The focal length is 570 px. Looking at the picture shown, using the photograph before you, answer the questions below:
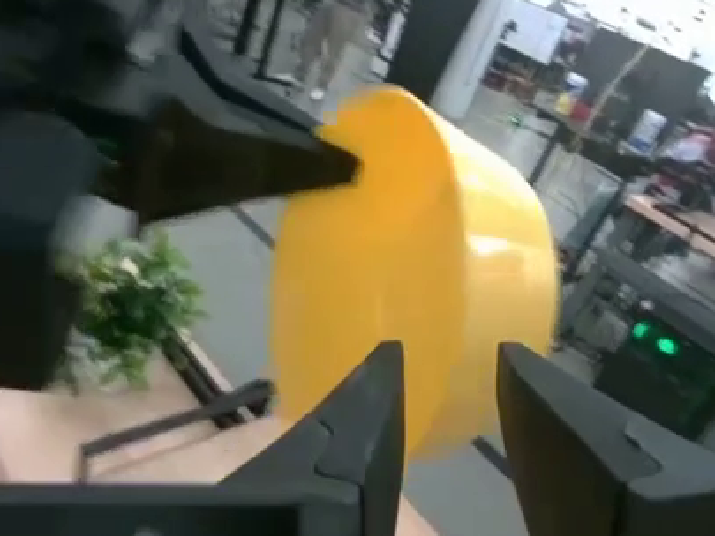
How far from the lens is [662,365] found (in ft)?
8.272

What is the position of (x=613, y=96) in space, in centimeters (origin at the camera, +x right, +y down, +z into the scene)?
(139.3, -93.6, 300.5)

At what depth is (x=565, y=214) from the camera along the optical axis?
11.688 ft

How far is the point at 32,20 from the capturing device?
15.9 cm

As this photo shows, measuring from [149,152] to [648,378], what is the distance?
9.308ft

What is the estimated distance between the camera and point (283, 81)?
5125 mm

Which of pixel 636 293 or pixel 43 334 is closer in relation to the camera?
pixel 43 334

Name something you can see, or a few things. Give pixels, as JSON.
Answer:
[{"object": "held bowl", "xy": [421, 277]}]

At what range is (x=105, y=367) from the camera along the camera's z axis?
21.93 inches

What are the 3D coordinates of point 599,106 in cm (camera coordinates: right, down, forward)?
(132.7, -88.6, 303.9)

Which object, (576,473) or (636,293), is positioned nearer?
(576,473)

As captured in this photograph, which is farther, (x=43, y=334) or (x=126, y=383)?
(x=126, y=383)

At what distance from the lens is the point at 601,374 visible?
2.717 metres

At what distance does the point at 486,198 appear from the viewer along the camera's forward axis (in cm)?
14.8

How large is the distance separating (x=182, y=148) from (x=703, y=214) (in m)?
3.270

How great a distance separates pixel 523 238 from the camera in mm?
152

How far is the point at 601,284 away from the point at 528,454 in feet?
10.398

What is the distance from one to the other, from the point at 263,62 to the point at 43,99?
17.033ft
